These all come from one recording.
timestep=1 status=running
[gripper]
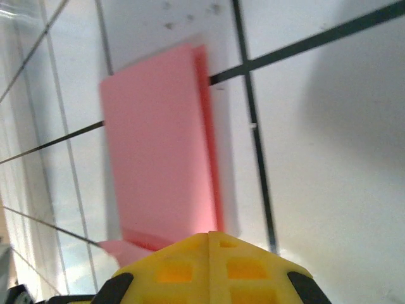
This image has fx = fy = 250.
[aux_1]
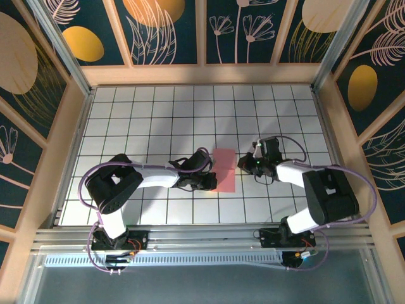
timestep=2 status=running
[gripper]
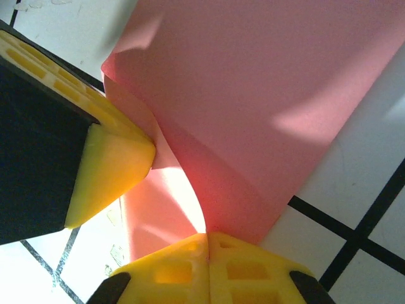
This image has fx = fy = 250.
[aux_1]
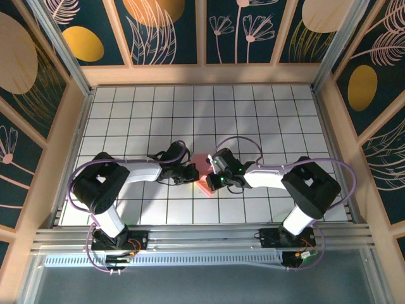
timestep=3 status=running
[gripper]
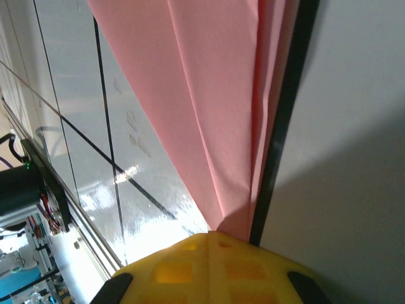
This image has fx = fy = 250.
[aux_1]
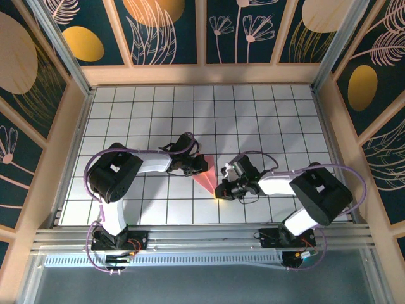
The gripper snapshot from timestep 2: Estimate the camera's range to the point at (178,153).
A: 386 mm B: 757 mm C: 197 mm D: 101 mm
D
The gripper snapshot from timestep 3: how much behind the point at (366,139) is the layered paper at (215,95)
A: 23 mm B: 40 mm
A
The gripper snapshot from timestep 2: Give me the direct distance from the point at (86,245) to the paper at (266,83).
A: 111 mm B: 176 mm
A
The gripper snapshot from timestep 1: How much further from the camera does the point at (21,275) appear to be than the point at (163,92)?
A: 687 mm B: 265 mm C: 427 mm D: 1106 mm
C
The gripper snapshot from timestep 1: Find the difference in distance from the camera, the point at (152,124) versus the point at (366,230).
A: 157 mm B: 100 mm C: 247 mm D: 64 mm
D
